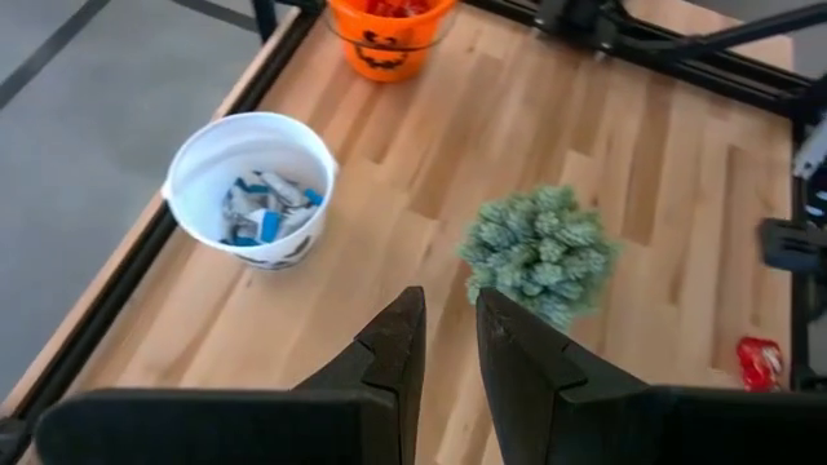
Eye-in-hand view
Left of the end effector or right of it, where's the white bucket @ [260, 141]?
Hmm, left.

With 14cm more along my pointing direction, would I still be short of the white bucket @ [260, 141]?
yep

